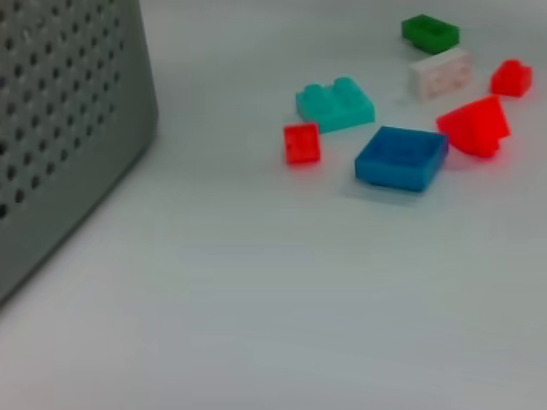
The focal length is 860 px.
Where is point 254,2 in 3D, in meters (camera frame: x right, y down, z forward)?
(-0.013, -0.136, 0.575)

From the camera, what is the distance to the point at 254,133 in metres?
0.422

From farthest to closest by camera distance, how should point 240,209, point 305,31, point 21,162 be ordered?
point 305,31 → point 240,209 → point 21,162

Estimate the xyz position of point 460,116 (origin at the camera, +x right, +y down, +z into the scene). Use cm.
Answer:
(8.2, -3.9, 37.9)

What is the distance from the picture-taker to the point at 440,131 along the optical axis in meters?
0.394

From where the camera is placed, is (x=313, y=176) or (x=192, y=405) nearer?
(x=192, y=405)

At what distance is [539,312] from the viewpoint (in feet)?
0.957

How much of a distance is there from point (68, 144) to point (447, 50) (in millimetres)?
225

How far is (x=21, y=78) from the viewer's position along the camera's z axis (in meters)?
0.313

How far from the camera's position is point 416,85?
1.412ft

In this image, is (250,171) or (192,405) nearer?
(192,405)

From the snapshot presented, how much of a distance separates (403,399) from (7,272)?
15.3cm

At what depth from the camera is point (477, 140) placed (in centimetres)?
37.0

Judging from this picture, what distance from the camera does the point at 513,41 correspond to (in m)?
0.474

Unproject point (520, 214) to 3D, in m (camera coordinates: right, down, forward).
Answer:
(0.097, 0.004, 0.339)

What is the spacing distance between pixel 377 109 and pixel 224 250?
0.129 m

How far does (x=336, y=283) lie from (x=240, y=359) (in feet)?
0.163

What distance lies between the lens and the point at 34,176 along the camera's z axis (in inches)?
12.86

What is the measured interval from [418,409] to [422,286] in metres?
0.058

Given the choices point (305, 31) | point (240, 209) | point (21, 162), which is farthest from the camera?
point (305, 31)

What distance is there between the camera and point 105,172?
375 mm

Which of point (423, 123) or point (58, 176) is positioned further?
point (423, 123)

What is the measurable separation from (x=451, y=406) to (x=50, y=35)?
19.8 centimetres
